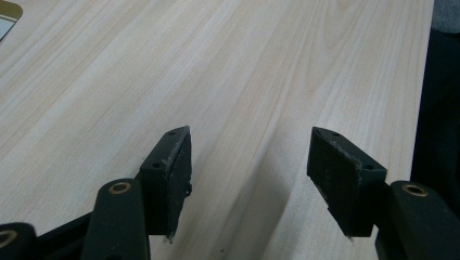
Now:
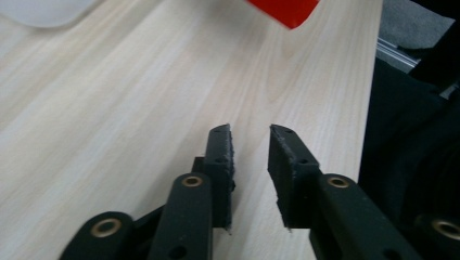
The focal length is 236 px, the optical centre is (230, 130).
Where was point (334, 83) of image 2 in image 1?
[390, 35]
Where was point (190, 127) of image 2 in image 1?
[254, 67]
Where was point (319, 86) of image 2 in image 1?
[375, 36]
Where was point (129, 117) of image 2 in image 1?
[199, 55]
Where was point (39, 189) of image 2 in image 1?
[126, 110]
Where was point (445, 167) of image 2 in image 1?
out of view
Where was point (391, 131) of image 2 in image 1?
[440, 97]
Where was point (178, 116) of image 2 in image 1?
[243, 57]
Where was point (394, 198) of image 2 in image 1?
[444, 159]
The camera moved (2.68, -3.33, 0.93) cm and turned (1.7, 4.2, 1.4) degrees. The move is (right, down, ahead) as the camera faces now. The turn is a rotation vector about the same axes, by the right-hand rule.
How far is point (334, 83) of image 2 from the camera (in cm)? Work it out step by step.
In image 1: (390, 35)
Lens distortion: small
With the camera's turn undone = (390, 35) rotated by (-1.7, -4.2, -1.4) degrees = (362, 44)
Parallax in y = 44 - 83 = -39 px
Pixels from centre = 44 - 130 = -86 px
Depth = (focal length × move down - pixels from centre × move ahead) / parallax = (236 × (-3.33) - (-86) × 0.93) / (-39) = (-785.88 - (-79.98)) / (-39) = -705.9 / (-39) = 18.1 cm
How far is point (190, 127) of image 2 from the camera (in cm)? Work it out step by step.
In image 1: (254, 67)
Lens distortion: small
With the camera's turn undone = (254, 67) rotated by (-1.7, -4.2, -1.4) degrees = (235, 74)
Parallax in y = 74 - 127 = -53 px
Pixels from centre = 74 - 130 = -56 px
Depth = (focal length × move down - pixels from centre × move ahead) / parallax = (236 × (-3.33) - (-56) × 0.93) / (-53) = (-785.88 - (-52.08)) / (-53) = -733.8 / (-53) = 13.8 cm
